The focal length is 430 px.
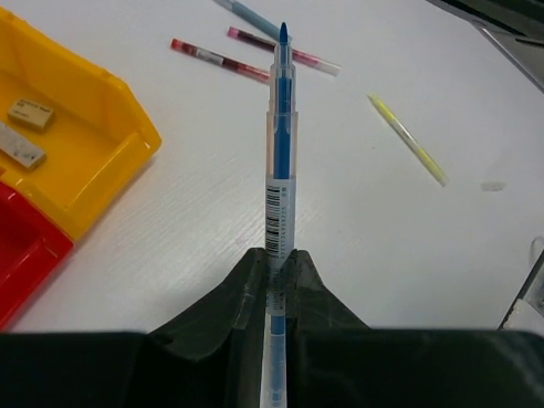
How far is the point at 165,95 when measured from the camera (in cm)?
45.7

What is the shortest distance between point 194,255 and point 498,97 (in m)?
0.483

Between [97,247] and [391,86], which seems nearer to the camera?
[97,247]

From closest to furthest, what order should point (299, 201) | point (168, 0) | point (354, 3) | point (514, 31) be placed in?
point (514, 31), point (299, 201), point (168, 0), point (354, 3)

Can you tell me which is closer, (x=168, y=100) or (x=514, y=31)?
(x=514, y=31)

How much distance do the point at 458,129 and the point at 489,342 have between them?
576 mm

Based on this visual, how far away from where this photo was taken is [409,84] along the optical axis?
559 millimetres

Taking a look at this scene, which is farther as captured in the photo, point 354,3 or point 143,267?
point 354,3

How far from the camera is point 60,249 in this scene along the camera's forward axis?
1.126 feet

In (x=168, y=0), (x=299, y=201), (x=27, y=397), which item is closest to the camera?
(x=27, y=397)

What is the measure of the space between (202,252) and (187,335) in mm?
330

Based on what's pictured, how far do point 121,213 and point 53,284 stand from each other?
0.264 feet

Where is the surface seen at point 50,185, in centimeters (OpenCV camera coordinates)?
(-19.5, -1.7, 38.9)

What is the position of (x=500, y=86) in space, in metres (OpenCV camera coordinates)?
(0.331, -0.170, 0.609)

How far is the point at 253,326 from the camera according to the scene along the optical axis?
0.097 metres

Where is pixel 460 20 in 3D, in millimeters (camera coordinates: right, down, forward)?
(286, -279, 641)

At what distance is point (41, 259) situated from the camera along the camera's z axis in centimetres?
33.3

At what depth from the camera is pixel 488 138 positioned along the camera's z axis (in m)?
0.561

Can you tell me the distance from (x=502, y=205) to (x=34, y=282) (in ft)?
1.669

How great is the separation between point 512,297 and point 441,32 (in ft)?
1.265

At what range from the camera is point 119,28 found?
18.65 inches

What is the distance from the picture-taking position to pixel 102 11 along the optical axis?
18.73 inches

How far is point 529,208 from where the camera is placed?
534 millimetres
